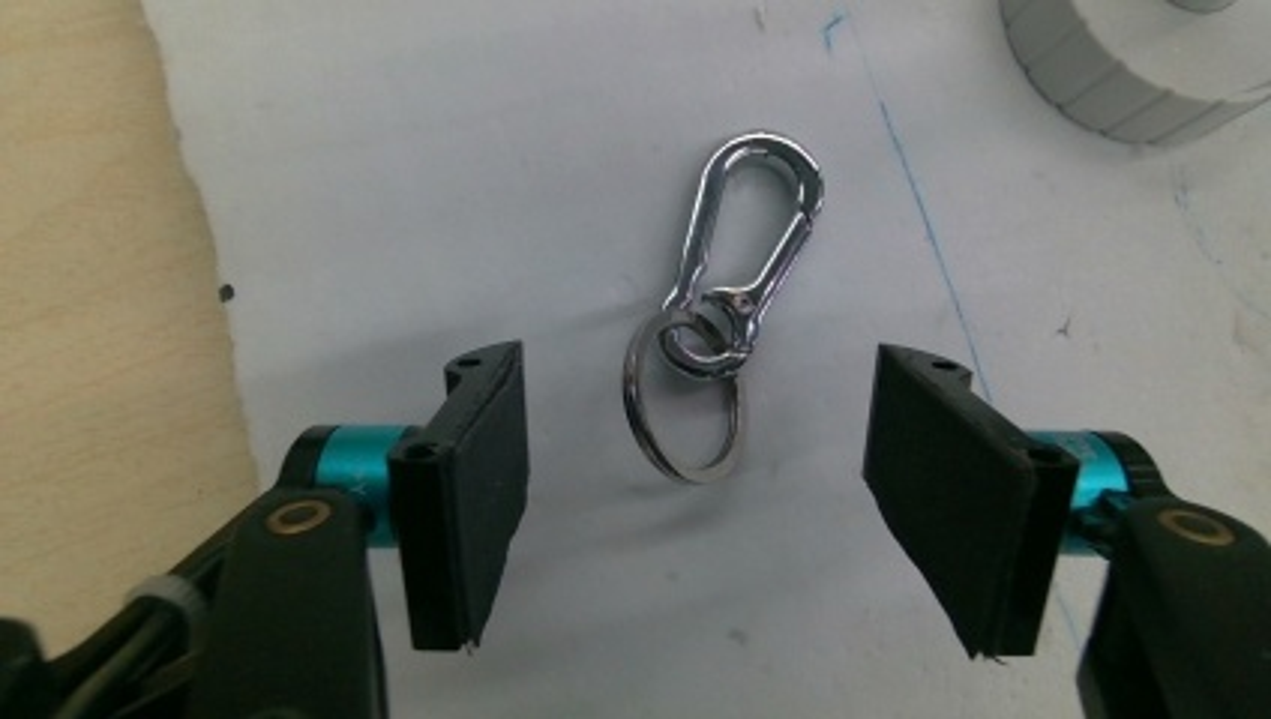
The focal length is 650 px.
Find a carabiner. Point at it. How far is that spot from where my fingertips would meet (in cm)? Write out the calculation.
Where the fingertips would meet: pixel (691, 402), depth ≈ 11.4 cm
Carabiner: pixel (744, 304), depth ≈ 12.0 cm
Ahead = object depth - fingertip depth = 12.0 - 11.4 = 0.6 cm
Right of the fingertips ≈ 1.0 cm
Down from the fingertips ≈ -1.8 cm
Total distance = √(ahead² + right² + down²) = √(0.6² + 1.0² + (-1.8)²) = 2.1 cm
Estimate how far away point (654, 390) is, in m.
0.120
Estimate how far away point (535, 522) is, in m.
0.116
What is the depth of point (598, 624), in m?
0.115
